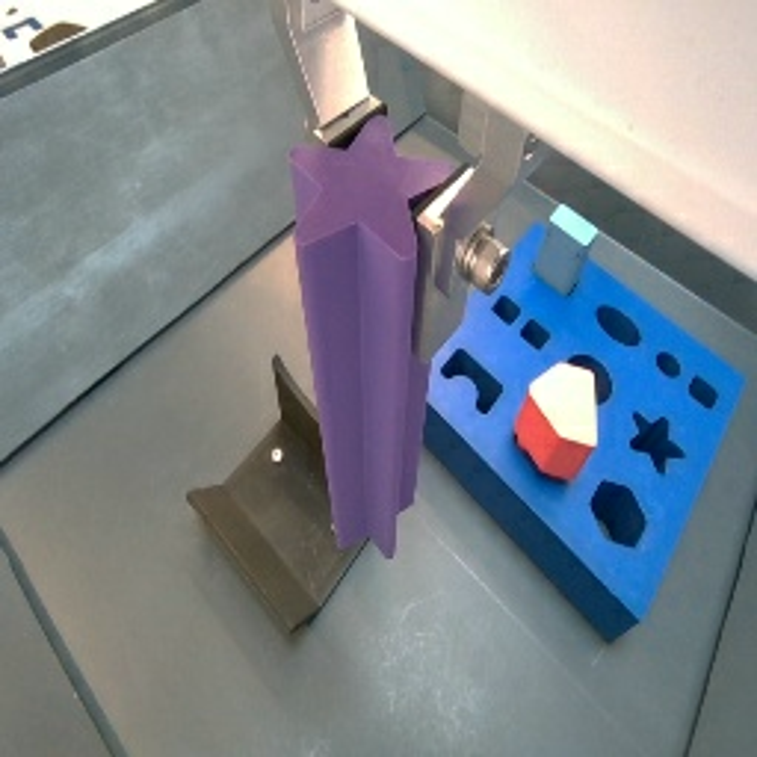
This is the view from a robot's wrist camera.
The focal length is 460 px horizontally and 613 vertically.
To grasp the red-orange block, the gripper must open about 5.7 cm.
The estimated depth of the red-orange block from the camera is 33.1 cm.
